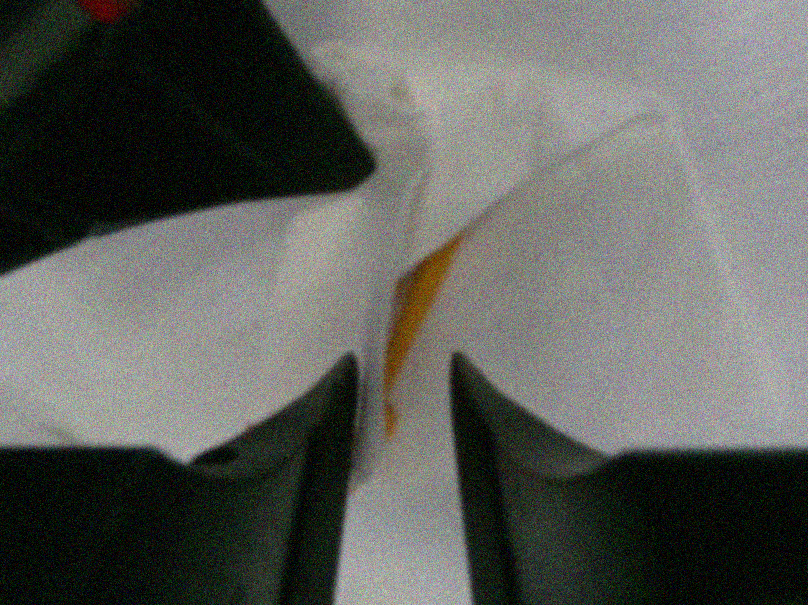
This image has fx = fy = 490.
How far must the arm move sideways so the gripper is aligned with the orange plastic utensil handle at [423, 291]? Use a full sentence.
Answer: For the fingers to line up with the orange plastic utensil handle at [423, 291], the hand should shift 0.007 m to the right.
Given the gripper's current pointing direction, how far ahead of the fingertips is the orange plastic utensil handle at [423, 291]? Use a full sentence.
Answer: The remaining forward travel before the fingers are even with the orange plastic utensil handle at [423, 291] is 0.032 m.
